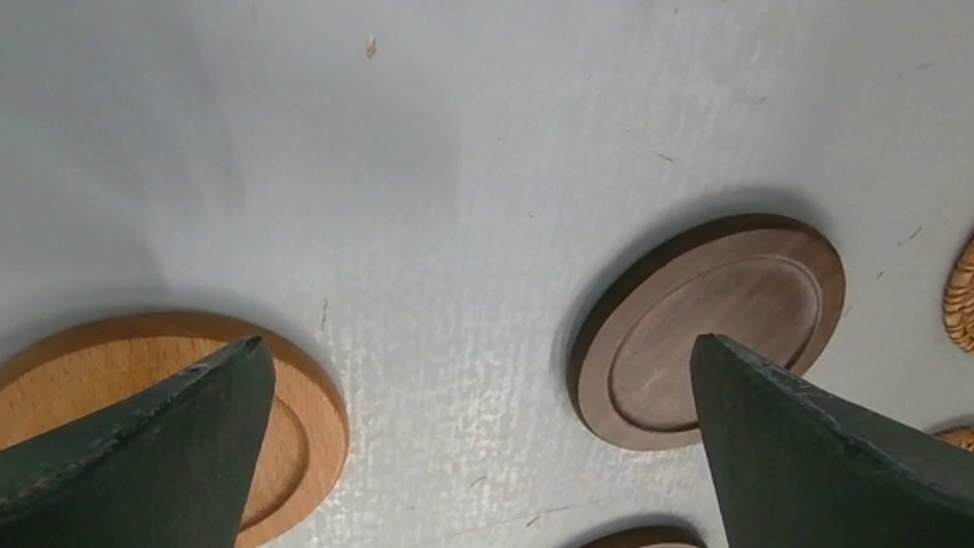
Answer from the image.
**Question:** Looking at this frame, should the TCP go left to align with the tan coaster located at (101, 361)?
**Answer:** yep

